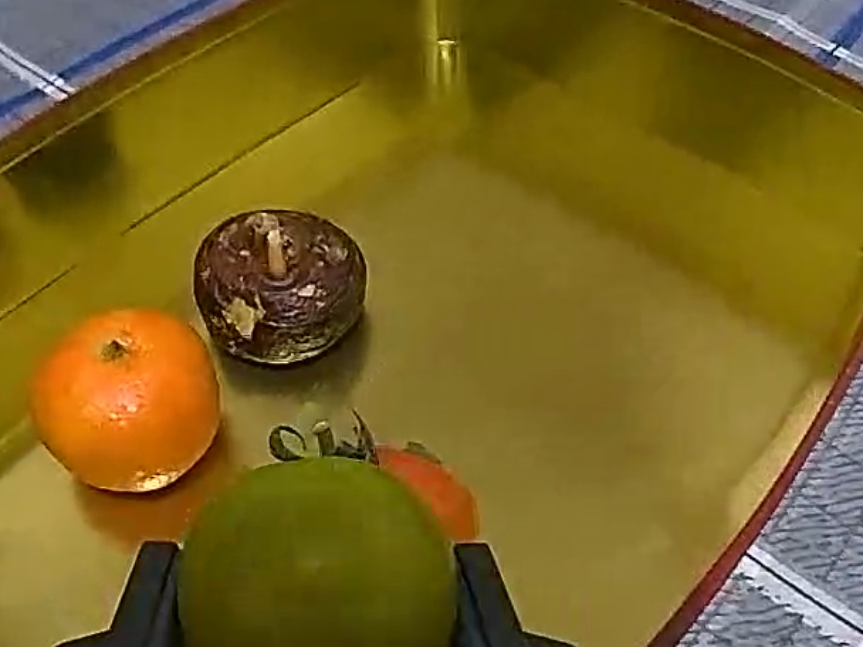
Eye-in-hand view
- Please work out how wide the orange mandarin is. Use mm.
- 38 mm
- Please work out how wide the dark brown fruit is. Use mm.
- 40 mm
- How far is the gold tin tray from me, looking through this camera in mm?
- 210 mm
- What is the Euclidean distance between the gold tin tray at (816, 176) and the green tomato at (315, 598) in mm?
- 196 mm
